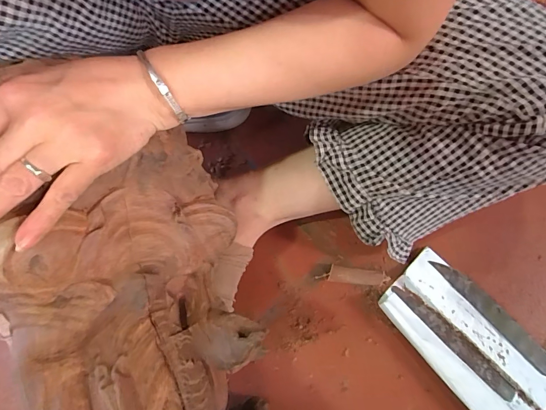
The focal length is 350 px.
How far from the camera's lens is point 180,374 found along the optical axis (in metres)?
0.272

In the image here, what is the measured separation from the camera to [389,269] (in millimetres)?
437

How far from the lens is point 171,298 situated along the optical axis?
306 mm

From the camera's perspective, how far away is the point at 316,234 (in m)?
0.454

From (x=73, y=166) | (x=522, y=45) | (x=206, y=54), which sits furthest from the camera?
(x=522, y=45)

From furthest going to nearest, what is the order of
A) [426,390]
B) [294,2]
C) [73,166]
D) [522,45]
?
[426,390] → [294,2] → [522,45] → [73,166]

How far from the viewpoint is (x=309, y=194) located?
0.378 meters

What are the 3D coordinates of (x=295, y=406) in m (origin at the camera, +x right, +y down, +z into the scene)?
(0.026, 0.227, 0.397)

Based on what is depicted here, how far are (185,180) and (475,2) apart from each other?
0.293 m

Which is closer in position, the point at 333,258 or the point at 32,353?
the point at 32,353

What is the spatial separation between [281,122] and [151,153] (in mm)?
276

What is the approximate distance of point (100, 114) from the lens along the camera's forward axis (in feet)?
0.750

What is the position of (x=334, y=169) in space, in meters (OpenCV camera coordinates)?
(0.064, -0.037, 0.362)

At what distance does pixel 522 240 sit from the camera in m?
0.460

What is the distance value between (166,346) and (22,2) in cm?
27.5

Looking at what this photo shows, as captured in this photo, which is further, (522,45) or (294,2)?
(294,2)

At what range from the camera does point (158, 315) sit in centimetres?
29.0

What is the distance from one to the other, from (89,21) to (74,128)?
152mm

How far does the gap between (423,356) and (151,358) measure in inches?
11.65

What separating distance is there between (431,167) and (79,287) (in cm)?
30.6

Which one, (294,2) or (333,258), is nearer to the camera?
(294,2)

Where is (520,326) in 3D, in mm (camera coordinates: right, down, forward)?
(298, 146, 415)

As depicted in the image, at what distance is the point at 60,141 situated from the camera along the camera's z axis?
0.709ft
